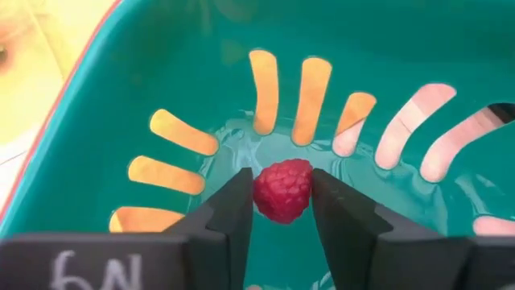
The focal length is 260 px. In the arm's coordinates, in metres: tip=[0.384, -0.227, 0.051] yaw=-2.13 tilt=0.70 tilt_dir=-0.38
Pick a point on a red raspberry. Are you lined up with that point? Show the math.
Red raspberry: pixel (282, 188)
Going straight down, the gripper lands at: (281, 189)
Gap right in the picture ≈ 0.001 m
Gap up in the picture ≈ -0.002 m
Picture right, in the arm's axes = (cos(yaw), sin(yaw)) = (cos(-2.13), sin(-2.13)) = (-0.531, -0.848)
Picture up, in the arm's axes = (-sin(yaw), cos(yaw)) = (0.848, -0.531)
Move = gap right · picture right + gap up · picture up = 0.001 · (-0.531, -0.848) + (-0.002) · (0.848, -0.531) = (-0.002, 0.000) m
Target = tip + move = (0.384, -0.227) + (-0.002, 0.000) = (0.382, -0.227) m
Distance to move = √((-0.002)² + 0.000²) = 0.002 m
Lined up (within 0.02 m)? 0.002 < 0.02, so yes
